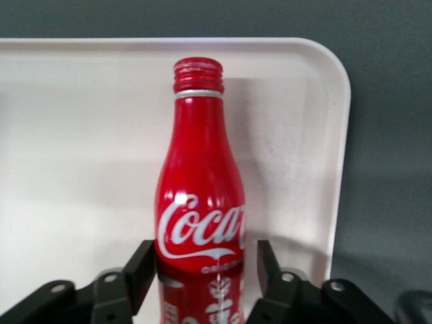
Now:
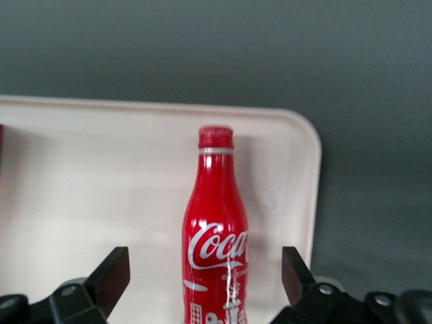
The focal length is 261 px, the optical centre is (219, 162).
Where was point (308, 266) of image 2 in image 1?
[330, 253]
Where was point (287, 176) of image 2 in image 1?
[302, 131]
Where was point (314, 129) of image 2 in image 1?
[340, 64]
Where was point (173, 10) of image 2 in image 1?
out of view
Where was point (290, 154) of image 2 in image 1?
[306, 100]
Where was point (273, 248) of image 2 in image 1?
[283, 229]
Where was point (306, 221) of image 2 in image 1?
[328, 192]
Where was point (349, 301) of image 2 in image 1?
on the gripper
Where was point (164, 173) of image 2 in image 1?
[137, 133]
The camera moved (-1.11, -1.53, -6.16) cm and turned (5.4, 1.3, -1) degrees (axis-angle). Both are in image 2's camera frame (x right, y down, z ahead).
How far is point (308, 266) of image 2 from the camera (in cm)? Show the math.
Match in image 1: (330, 253)
Lens distortion: small
With the camera's turn undone = (330, 253) rotated by (-5.4, -1.3, 1) degrees = (325, 283)
Shift in x = 325 - 308 = 17 px
Pixels from centre = 325 - 219 = 106 px
Depth = (focal length · move right - pixels from centre · move ahead) / shift = (261 · (-1.11) - 106 · (-6.16)) / 17 = (-289.71 - (-652.96)) / 17 = 363.25 / 17 = 21.4 cm
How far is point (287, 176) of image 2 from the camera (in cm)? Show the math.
Match in image 1: (302, 131)
Lens distortion: small
With the camera's turn undone = (302, 131) rotated by (-5.4, -1.3, 1) degrees = (295, 157)
Shift in y = 157 - 176 = -19 px
Pixels from centre = 157 - 162 = -5 px
Depth = (focal length · move down - pixels from centre · move ahead) / shift = (261 · (-1.53) - (-5) · (-6.16)) / (-19) = (-399.33 - 30.8) / (-19) = -430.13 / (-19) = 22.6 cm
